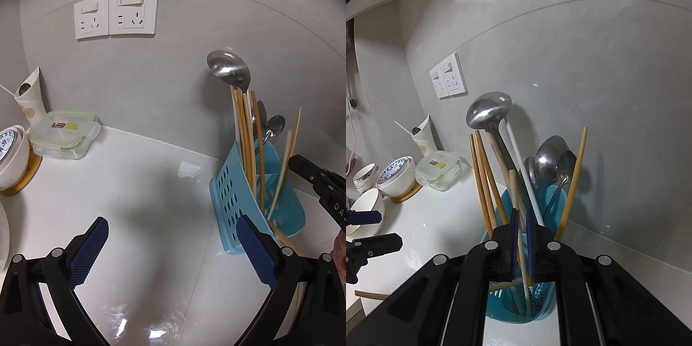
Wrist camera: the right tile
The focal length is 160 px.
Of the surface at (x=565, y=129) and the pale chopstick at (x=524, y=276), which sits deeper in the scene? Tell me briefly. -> The more distant is the surface at (x=565, y=129).
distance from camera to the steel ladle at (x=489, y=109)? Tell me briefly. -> Approximately 7.1 inches.
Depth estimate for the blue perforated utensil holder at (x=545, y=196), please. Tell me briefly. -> The depth is 8.1 inches.
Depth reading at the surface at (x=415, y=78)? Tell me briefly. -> Close to 17.6 inches.
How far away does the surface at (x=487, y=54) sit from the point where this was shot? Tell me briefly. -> 7.6 inches from the camera.
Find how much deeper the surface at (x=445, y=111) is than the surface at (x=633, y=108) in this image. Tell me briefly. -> It's 11.7 inches deeper.
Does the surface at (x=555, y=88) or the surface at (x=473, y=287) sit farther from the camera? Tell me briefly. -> It would be the surface at (x=555, y=88).
